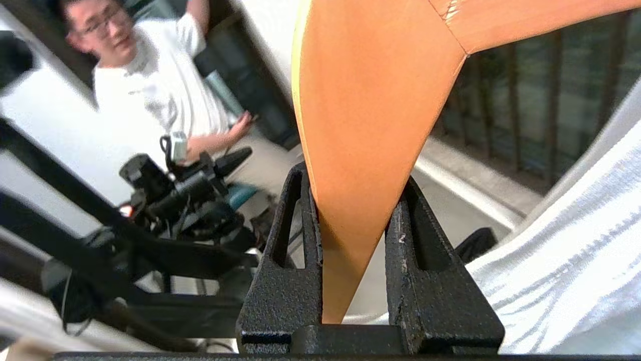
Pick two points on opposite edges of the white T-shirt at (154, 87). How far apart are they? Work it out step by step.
Actual size ~ 39.1 cm
Endpoints: (98, 106), (198, 73)
Size in pixels = sqrt((198 - 98)**2 + (106 - 73)**2) = 105 px
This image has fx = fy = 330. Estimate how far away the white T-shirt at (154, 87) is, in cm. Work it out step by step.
Depth = focal length * actual size / size in pixels = 330 * 39.1 / 105 = 122.9 cm
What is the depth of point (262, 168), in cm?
137.3
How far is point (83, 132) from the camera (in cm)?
141.7
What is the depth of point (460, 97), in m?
1.193
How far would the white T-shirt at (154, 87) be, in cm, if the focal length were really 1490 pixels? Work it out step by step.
Depth = focal length * actual size / size in pixels = 1490 * 39.1 / 105 = 554.8 cm
